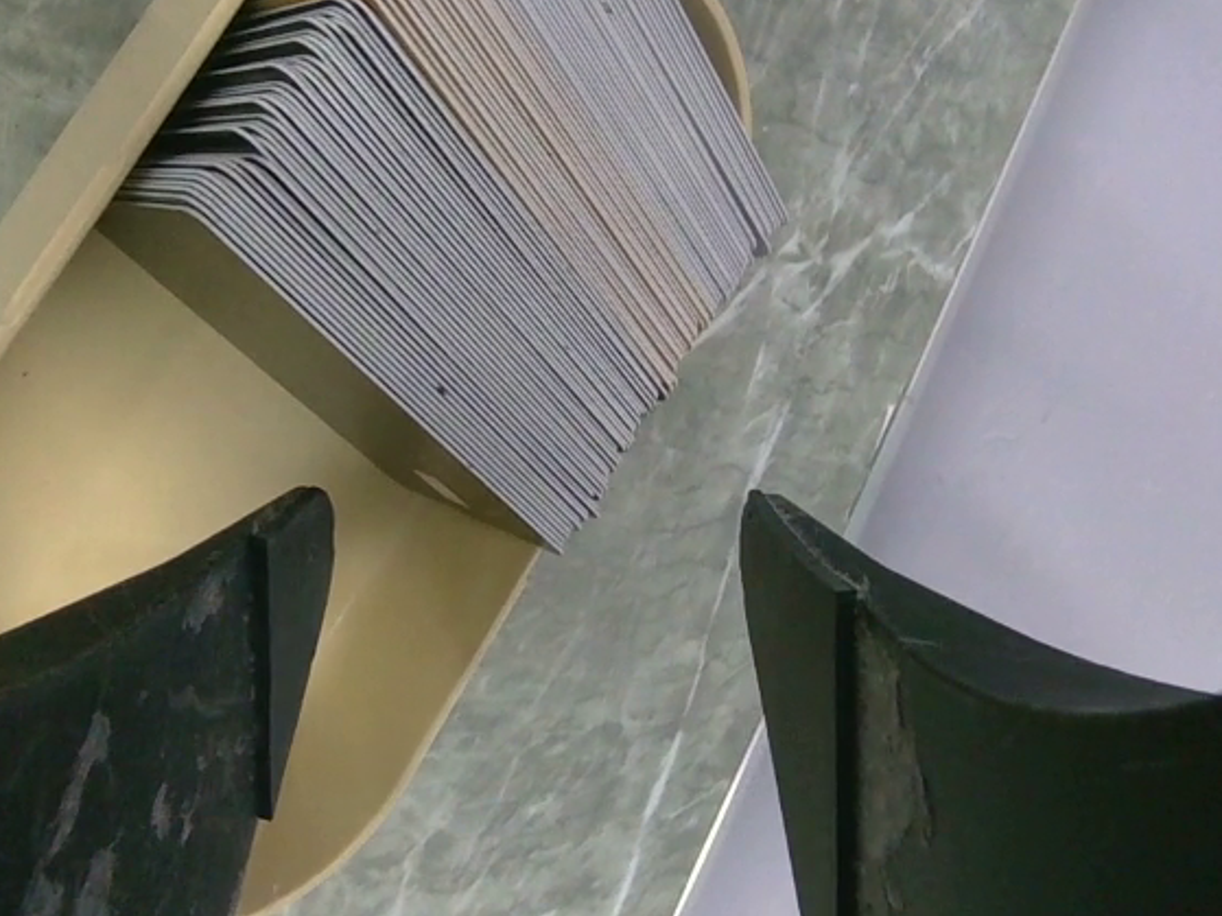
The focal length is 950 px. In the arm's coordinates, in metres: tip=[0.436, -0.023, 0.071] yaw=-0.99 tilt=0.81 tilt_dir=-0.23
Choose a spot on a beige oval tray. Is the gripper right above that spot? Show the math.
Beige oval tray: pixel (73, 438)
Where the gripper would land: (515, 498)
Error right in the image ≈ -0.053 m
Error up in the image ≈ 0.006 m
Image right, in the arm's axes = (cos(yaw), sin(yaw)) = (cos(-0.99), sin(-0.99)) = (0.549, -0.836)
Image up, in the arm's axes = (-sin(yaw), cos(yaw)) = (0.836, 0.549)
Move = error right × image right + error up × image up = -0.053 × (0.549, -0.836) + 0.006 × (0.836, 0.549) = (-0.024, 0.048) m
Target = tip + move = (0.436, -0.023) + (-0.024, 0.048) = (0.412, 0.025) m
Length of the move = √((-0.024)² + 0.048²) = 0.054 m
Lined up (within 0.02 m)? 0.054 ≥ 0.02, so no
